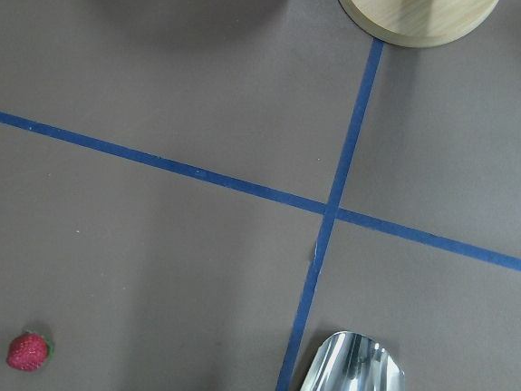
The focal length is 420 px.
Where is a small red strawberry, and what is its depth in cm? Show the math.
Position in the image: (30, 349)
Edge pixels: (14, 339), (40, 365)
Apparent size = √((40 - 14)² + (365 - 339)²) = 37 px
Physical size ≈ 3.2 cm
Distance from the camera = focal length × physical size / apparent size = 420 × 3.2 / 37 = 36.3 cm
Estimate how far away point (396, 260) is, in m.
0.358
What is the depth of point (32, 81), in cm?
39.7
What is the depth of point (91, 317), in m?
0.378
